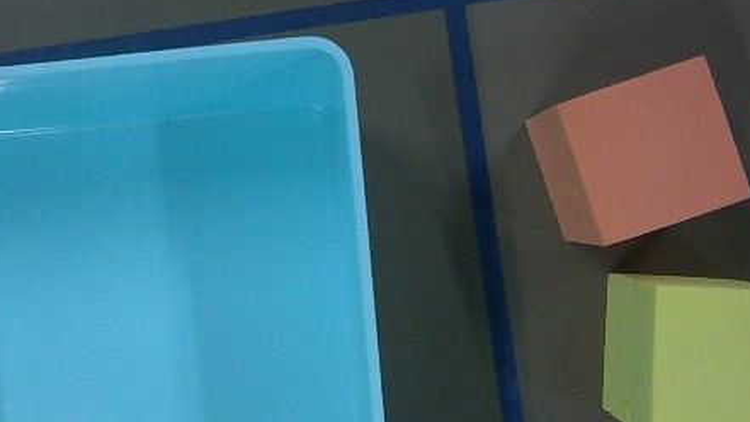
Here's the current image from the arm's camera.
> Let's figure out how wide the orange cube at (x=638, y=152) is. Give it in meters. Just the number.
0.078
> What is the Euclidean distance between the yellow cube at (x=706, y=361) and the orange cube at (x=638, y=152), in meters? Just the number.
0.088
